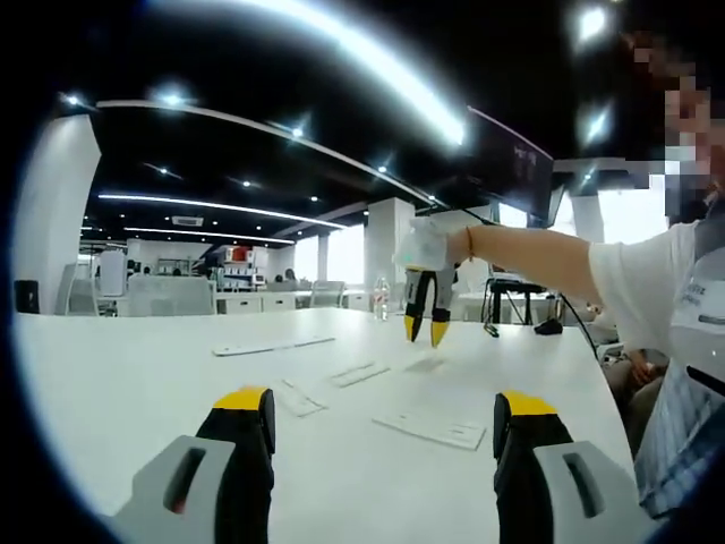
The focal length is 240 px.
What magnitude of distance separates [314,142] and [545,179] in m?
2.670

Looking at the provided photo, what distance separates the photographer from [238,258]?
528.0 centimetres

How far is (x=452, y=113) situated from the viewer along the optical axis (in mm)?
2110

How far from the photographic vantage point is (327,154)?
314.0 cm

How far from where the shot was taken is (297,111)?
7.107ft

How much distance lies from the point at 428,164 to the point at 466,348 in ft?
11.856

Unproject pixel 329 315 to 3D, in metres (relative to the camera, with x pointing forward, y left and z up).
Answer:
(1.001, 0.217, -0.154)

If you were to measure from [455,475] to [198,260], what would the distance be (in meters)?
7.110

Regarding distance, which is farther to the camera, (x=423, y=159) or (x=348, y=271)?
(x=348, y=271)

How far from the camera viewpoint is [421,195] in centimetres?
440.5

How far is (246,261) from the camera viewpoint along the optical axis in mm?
5391

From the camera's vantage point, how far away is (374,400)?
26.1 centimetres

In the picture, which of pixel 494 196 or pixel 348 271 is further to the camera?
pixel 348 271

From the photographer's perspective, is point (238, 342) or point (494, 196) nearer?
point (238, 342)

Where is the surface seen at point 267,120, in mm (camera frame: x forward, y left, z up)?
(2207, 1366, 1936)

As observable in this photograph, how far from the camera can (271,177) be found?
3629 millimetres

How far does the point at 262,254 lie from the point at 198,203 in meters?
2.218

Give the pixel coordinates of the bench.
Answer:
(136, 385)
